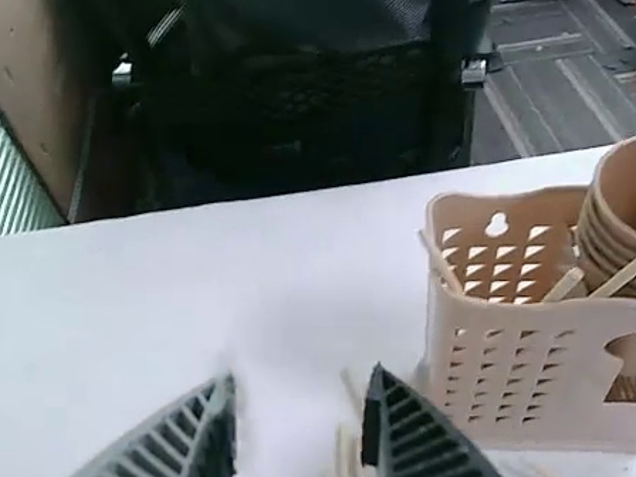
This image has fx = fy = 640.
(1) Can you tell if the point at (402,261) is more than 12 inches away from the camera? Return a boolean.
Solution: true
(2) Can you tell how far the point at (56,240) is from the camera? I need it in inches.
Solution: 22.5 inches
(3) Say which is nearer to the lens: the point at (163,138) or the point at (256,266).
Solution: the point at (256,266)
